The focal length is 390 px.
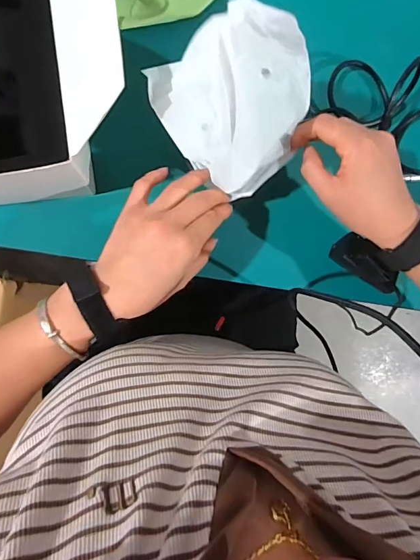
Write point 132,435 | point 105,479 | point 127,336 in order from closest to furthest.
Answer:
point 105,479, point 132,435, point 127,336

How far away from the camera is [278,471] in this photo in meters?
0.220

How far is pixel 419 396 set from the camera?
129.1cm

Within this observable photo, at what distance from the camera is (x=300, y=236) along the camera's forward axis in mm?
454

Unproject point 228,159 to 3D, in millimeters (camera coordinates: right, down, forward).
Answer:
(16, -103, 332)

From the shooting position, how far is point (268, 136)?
1.018 feet

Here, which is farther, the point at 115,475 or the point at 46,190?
the point at 46,190

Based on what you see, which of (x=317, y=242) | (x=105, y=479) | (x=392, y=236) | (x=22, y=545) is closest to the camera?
(x=22, y=545)

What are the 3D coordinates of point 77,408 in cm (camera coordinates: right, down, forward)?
(-8.8, 8.5, 26.1)

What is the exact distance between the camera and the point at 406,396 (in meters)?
1.290

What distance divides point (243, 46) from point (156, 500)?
0.275 metres

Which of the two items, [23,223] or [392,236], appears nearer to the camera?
[392,236]

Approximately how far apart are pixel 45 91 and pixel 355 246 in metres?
0.304

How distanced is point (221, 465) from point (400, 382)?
1.249 meters

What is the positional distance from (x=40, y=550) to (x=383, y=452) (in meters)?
0.221

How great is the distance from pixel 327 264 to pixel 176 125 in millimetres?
242

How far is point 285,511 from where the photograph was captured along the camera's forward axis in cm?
21.8

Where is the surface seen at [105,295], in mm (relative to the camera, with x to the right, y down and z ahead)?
(-85, 12, 319)

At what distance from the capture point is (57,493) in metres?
0.211

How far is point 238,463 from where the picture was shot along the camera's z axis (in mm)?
232

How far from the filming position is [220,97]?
0.280 m

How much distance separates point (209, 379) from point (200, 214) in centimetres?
14.0

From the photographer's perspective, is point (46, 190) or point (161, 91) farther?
point (46, 190)
